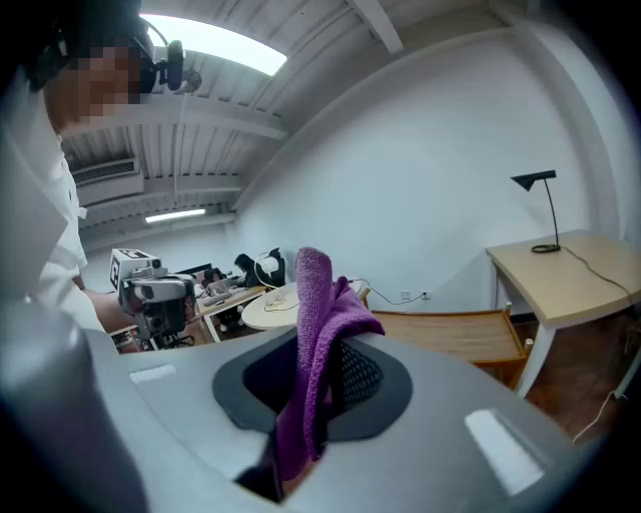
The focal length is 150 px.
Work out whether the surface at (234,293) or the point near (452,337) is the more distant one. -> Of the surface at (234,293) and the point near (452,337), the one farther from the camera is the surface at (234,293).
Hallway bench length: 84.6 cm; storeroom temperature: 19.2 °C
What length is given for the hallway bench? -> 84.6 cm
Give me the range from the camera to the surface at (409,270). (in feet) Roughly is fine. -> From the lens, the surface at (409,270) is about 4 feet away.
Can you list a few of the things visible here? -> Purple cloth, desk lamp, tables, ceiling lights, person
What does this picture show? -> A wide-angle view of a white-walled room with a purple cloth up close, a person wearing a headset on the left, and a table with a black lamp on the right.
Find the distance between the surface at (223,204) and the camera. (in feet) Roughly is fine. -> In camera coordinates, the surface at (223,204) has a depth of 11 feet.
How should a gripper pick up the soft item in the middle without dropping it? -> Pinch a thick fold of the fabric firmly and lift it slowly so it doesn't slip.
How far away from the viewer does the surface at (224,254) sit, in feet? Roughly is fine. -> The photo places the surface at (224,254) at a depth of 11 feet.
